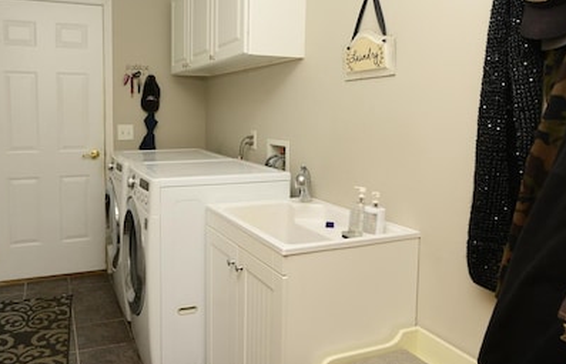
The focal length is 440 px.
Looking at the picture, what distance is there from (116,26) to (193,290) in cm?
222

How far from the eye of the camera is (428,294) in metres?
1.68

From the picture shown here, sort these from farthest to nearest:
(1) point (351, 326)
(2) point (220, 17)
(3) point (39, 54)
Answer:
(3) point (39, 54) > (2) point (220, 17) > (1) point (351, 326)

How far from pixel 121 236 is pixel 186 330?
0.73m

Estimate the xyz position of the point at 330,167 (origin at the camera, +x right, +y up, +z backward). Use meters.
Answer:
(0.21, 0.07, -2.14)

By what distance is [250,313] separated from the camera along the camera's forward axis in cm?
165

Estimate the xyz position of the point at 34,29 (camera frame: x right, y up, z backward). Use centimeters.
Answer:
(-181, 111, -291)

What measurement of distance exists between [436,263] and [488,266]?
245mm

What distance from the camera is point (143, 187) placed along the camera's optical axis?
203 centimetres

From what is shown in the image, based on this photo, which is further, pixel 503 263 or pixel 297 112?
pixel 297 112

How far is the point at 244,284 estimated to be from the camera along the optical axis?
5.51ft

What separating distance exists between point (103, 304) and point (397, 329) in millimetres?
1993

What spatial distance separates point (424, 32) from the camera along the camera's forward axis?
63.7 inches

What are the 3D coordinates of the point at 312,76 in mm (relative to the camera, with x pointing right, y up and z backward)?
(139, 528, -2207)

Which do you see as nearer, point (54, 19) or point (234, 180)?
point (234, 180)

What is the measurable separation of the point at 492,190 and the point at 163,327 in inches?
57.3

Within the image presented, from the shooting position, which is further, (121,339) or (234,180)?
(121,339)

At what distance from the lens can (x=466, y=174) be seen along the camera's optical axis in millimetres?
1509

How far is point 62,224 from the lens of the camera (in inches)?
126

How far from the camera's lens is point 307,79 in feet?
7.39

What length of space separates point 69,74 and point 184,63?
927mm

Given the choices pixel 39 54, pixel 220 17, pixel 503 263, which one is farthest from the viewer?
pixel 39 54

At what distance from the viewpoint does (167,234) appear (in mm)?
1936
